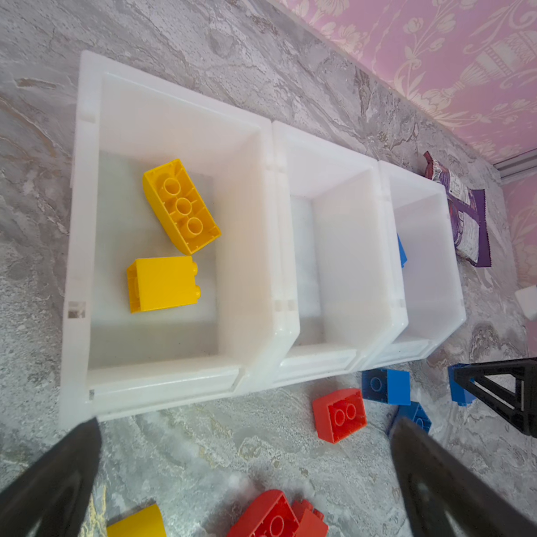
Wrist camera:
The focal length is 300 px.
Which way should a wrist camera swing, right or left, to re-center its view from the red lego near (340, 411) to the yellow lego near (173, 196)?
left
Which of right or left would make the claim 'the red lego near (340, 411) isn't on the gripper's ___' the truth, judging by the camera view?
left
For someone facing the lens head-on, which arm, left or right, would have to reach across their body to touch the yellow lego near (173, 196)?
left
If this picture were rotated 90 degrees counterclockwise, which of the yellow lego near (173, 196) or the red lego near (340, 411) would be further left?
the yellow lego
